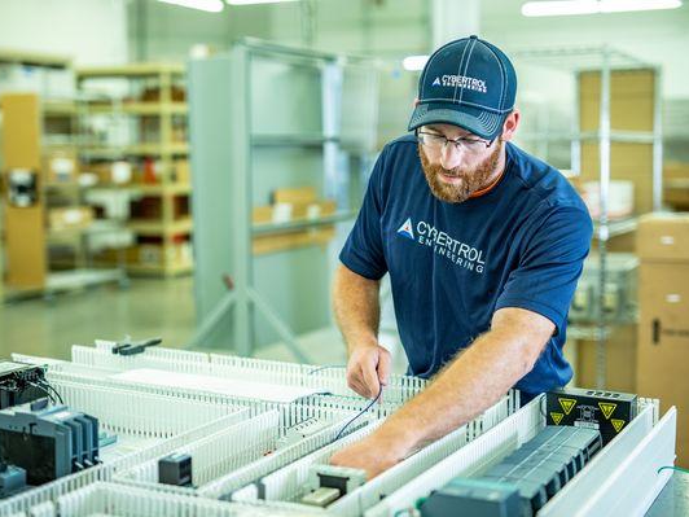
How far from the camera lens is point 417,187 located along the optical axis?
6.62 feet

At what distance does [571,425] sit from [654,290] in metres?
2.98

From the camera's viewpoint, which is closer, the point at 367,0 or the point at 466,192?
the point at 466,192

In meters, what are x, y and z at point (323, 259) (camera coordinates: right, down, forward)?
(-0.16, 0.01, 6.44)

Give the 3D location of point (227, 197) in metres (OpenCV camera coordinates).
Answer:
(-0.72, -0.37, 5.36)

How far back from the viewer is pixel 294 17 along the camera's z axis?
14.3 m

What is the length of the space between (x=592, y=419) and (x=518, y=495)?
511 mm

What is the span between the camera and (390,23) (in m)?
13.8

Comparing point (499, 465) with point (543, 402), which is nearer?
point (499, 465)

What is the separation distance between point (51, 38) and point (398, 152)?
9762mm

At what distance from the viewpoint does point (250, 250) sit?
4976 millimetres

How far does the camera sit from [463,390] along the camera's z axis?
4.86ft

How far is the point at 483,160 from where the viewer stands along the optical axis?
5.84ft

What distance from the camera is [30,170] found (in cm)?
801

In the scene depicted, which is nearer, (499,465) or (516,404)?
(499,465)

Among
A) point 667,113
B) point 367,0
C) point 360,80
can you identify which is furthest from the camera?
point 367,0

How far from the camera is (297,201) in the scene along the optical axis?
5767 mm

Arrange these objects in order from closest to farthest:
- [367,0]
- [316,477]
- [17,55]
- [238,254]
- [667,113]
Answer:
1. [316,477]
2. [238,254]
3. [17,55]
4. [667,113]
5. [367,0]

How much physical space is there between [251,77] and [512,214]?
3.63 metres

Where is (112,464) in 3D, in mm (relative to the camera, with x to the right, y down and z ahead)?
(-343, 304, 1288)

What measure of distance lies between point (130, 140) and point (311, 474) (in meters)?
10.3

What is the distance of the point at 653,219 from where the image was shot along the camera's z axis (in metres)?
4.34

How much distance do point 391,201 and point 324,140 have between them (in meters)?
3.85
